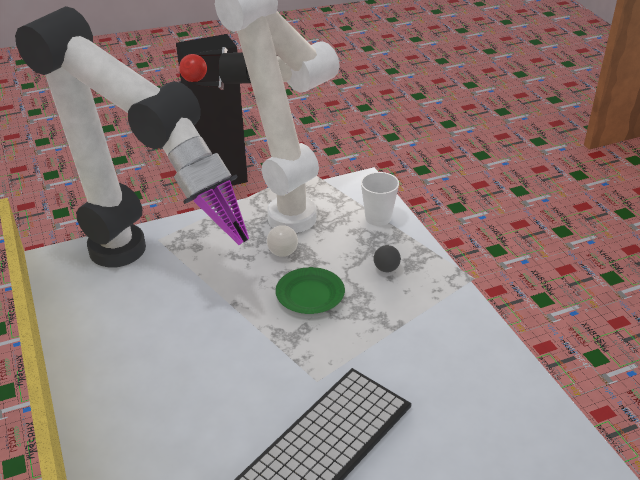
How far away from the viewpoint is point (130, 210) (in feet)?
5.41

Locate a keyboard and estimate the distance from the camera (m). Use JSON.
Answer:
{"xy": [331, 433], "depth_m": 1.320}

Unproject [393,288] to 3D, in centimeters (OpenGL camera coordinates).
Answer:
(15.0, -9.9, -162.0)

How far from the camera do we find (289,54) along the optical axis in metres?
1.65

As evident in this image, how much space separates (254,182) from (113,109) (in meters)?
0.95

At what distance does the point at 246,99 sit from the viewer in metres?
3.87

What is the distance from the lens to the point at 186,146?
144.5 centimetres

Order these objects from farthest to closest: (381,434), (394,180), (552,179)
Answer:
(552,179) > (394,180) > (381,434)

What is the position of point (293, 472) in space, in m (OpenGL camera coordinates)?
(-0.042, -0.369, -1.258)

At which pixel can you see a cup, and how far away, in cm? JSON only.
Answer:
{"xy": [379, 203], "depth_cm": 173.4}

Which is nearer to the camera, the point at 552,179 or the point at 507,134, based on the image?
the point at 552,179

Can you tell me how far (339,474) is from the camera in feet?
4.12

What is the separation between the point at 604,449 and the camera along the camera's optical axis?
1306 mm

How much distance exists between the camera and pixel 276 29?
159.7 cm

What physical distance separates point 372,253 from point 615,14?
1.98m

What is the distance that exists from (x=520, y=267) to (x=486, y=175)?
59.5cm

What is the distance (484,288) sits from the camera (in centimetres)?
277.9

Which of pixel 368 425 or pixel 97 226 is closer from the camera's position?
pixel 368 425

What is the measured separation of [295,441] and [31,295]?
646 mm
